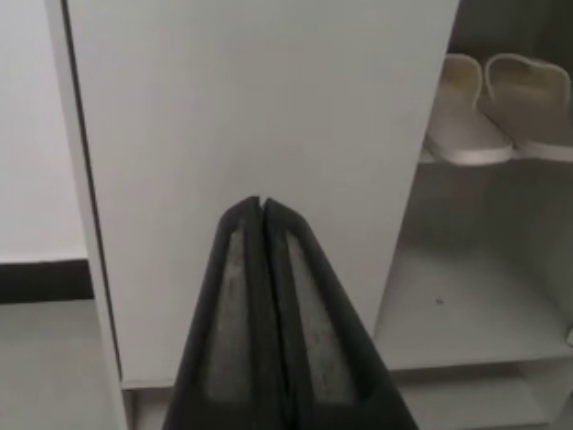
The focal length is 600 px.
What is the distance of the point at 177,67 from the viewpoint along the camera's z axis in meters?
0.35

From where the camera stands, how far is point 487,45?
713 millimetres

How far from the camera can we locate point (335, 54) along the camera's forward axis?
0.38 meters

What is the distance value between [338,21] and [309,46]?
0.071 ft

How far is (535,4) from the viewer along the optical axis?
694 mm

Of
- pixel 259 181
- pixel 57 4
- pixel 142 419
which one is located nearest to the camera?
pixel 57 4

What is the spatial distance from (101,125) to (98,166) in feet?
0.10

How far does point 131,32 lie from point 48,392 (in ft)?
1.67

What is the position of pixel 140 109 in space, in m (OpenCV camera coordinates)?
(-0.090, -0.065, 0.364)

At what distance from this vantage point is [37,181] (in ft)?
2.25

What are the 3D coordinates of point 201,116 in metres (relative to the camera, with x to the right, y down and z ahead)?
(-0.054, -0.062, 0.378)

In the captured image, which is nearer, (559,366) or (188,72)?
(188,72)

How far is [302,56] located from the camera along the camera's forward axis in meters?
0.37

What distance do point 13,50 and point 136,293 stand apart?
0.31 meters

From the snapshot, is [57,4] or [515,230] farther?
[515,230]

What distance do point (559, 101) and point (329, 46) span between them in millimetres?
317

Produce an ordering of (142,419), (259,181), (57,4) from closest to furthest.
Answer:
(57,4) → (259,181) → (142,419)

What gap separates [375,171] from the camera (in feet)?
1.44

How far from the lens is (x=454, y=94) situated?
589 millimetres

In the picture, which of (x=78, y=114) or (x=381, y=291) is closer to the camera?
(x=78, y=114)

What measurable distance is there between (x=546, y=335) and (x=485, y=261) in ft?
0.36

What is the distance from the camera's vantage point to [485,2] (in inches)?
26.84

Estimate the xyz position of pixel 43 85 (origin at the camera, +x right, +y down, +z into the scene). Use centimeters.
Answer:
(-25.8, -13.8, 61.9)
